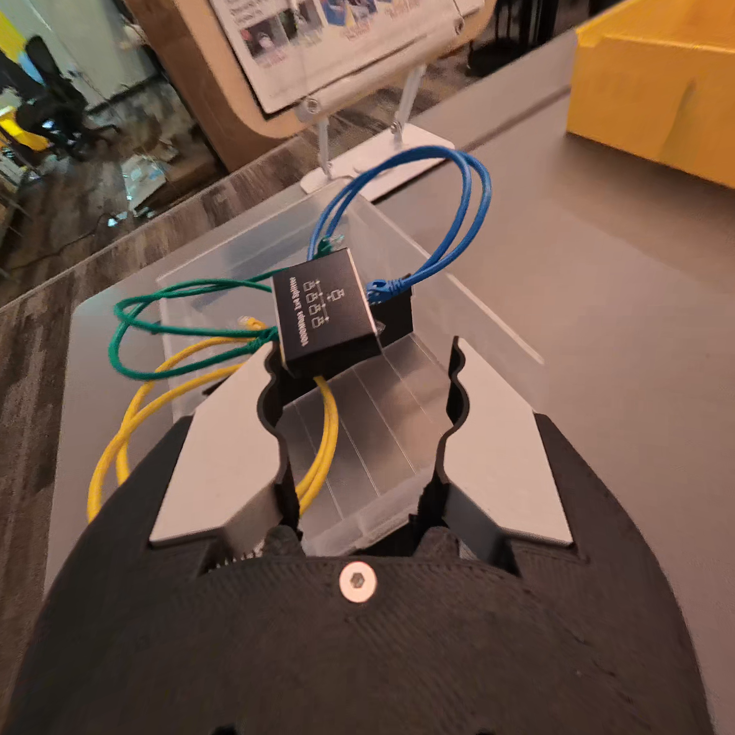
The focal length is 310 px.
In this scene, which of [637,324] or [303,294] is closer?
[303,294]

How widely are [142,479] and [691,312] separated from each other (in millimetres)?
386

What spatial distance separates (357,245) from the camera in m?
0.351

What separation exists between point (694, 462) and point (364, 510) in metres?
0.227

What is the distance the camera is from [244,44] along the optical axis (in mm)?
305

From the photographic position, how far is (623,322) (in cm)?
27.2

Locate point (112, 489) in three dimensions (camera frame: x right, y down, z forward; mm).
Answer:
(-263, 125, 318)

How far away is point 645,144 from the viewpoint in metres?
0.354

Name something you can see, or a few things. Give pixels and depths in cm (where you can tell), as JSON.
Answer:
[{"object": "clear plastic bin", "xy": [401, 417]}, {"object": "small black box-shaped switch", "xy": [327, 311], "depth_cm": 20.7}]

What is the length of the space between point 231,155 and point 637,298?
281.8 centimetres

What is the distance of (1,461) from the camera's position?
1.438 m

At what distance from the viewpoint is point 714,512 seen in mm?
196

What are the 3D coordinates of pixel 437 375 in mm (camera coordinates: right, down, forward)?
(66, 8, 292)

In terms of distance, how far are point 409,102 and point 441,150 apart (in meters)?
0.320

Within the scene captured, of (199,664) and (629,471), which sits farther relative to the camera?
(629,471)

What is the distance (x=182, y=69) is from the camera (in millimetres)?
1887

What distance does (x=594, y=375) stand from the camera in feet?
0.840

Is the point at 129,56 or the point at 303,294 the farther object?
the point at 129,56
